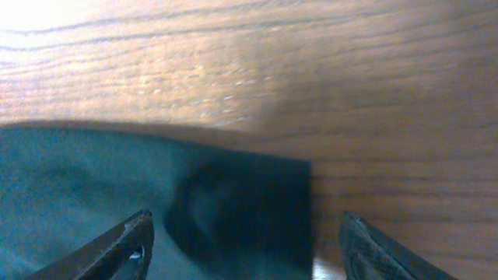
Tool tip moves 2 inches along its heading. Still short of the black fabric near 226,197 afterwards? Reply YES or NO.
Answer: NO
